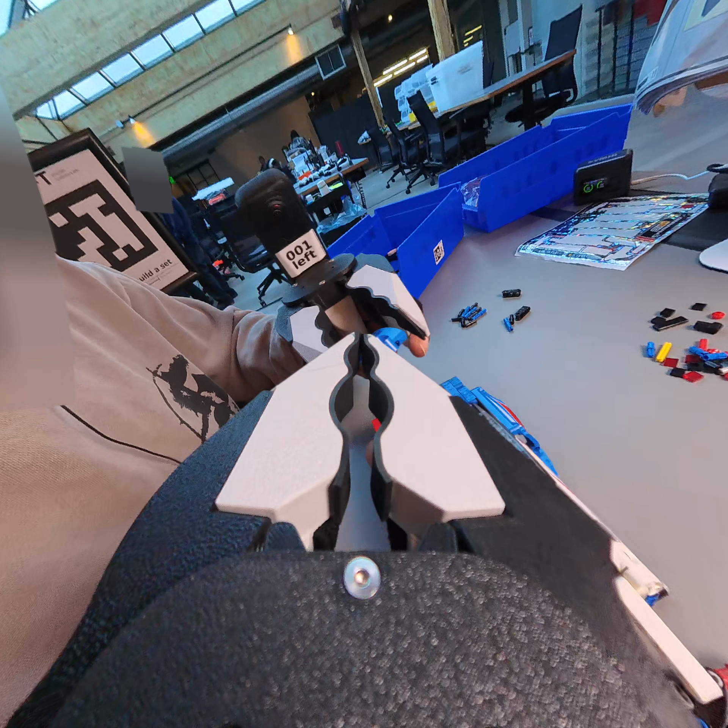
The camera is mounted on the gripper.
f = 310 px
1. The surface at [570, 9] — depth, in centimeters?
393.1
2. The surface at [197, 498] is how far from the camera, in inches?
2.6
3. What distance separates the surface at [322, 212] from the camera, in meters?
3.643
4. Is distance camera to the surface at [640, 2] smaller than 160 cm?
no
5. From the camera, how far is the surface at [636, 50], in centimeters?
363.0
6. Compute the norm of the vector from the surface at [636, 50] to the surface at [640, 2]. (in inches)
16.5
